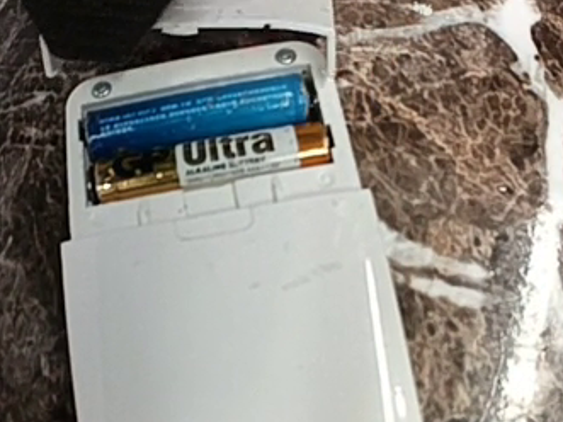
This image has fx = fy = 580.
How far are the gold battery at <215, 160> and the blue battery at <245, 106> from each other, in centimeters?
1.2 centimeters.

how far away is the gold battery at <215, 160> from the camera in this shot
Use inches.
4.0 inches.

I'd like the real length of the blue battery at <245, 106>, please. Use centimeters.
4.2 centimeters.

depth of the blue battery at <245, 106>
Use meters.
0.104 meters.

